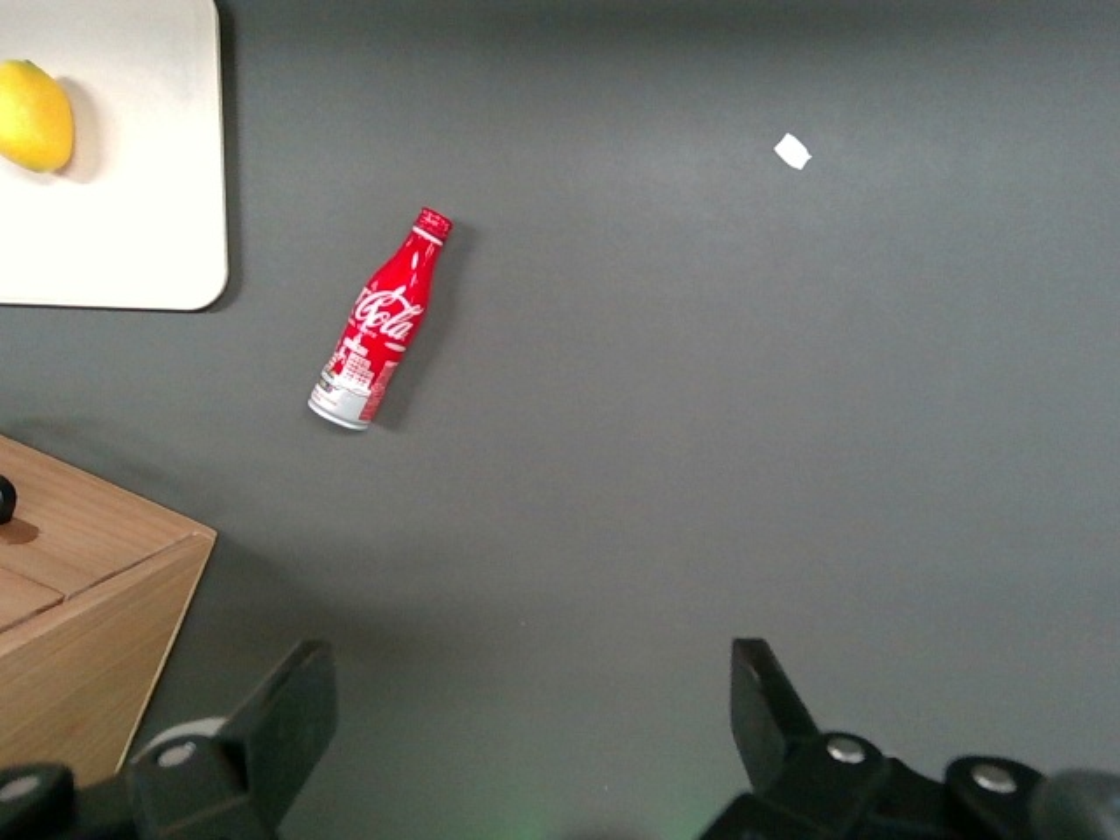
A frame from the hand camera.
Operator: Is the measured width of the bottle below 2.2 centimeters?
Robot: No.
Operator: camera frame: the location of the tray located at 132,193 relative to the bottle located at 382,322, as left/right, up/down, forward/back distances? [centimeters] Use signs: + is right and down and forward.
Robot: -22.0, -11.4, +2.9
